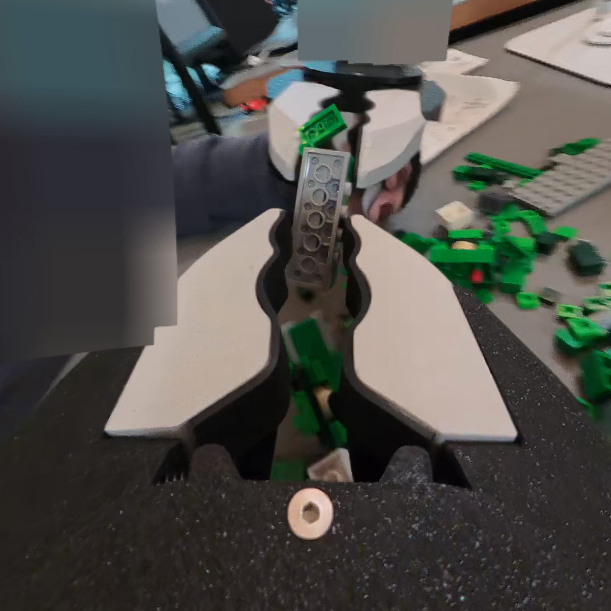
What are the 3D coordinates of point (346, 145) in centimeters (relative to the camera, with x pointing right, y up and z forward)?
(1.6, 6.6, 14.8)

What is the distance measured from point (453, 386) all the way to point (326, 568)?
37 mm

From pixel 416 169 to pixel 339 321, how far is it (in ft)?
0.309

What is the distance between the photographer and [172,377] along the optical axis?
0.244 ft

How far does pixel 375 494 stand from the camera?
0.182ft

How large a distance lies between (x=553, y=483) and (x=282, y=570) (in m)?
0.040

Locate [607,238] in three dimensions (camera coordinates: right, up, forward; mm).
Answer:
(159, 37, 196)

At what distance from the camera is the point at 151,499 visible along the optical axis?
0.056 meters

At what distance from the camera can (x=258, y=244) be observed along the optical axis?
0.348 ft

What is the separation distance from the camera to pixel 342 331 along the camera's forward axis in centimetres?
21.9

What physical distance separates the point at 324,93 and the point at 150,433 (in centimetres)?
17.5

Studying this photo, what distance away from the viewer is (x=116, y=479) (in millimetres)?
62

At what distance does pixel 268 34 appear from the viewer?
966 mm

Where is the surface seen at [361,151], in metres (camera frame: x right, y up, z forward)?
(0.020, 0.058, 0.135)

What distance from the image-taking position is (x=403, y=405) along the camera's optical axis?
0.070 metres

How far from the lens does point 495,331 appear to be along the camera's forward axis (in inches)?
3.24
